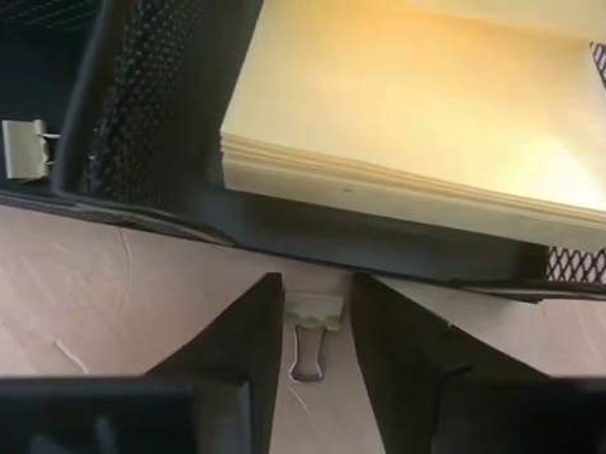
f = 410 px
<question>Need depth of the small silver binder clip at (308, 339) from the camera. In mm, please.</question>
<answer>110 millimeters, roughly.</answer>
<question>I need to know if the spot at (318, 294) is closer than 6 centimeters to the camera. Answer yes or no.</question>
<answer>No</answer>
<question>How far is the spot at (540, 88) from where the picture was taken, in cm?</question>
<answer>That's 8.9 centimeters.</answer>
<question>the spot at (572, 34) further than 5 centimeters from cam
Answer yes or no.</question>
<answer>Yes</answer>
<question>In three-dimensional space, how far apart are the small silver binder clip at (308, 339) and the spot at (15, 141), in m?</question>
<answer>Straight line: 0.093 meters.</answer>
